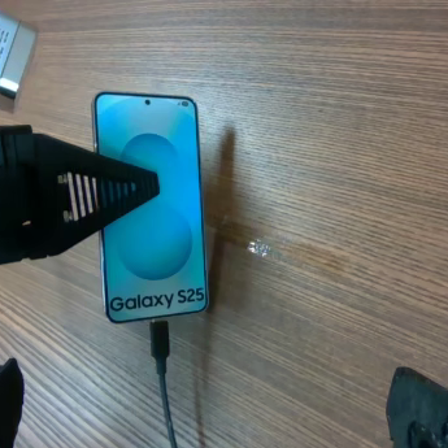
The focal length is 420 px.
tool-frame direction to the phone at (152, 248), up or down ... Down
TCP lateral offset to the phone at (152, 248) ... Left: 1.3 inches
